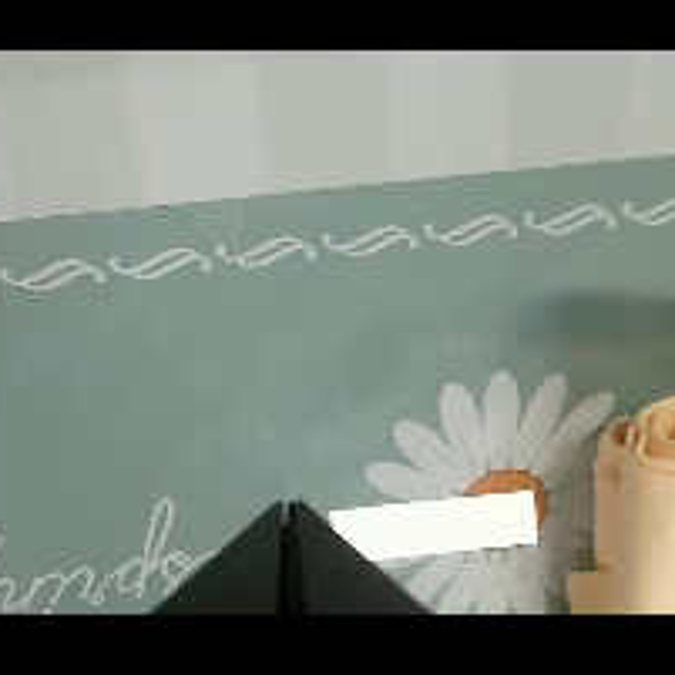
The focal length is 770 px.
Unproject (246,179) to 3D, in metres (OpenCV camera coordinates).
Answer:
(-0.031, -0.054, 0.266)

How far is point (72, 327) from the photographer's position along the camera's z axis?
0.270m

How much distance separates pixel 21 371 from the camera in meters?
0.271

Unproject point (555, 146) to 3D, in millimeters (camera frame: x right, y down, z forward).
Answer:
(77, -68, 284)

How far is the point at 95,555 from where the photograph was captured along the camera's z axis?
301mm

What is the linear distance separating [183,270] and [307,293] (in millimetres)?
46

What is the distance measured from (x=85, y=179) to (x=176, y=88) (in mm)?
42

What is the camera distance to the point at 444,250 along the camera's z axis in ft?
0.944

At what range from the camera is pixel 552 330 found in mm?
307

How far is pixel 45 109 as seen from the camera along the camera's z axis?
0.245 metres

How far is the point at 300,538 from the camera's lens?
0.166m

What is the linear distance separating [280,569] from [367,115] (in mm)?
166

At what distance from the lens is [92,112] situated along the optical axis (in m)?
0.249

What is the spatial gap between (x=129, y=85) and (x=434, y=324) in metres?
0.138

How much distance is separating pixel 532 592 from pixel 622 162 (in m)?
0.184

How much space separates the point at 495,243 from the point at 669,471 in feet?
0.327

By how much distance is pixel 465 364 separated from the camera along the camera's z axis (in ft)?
1.001

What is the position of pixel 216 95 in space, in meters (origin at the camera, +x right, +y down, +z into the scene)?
(-0.040, -0.080, 0.255)
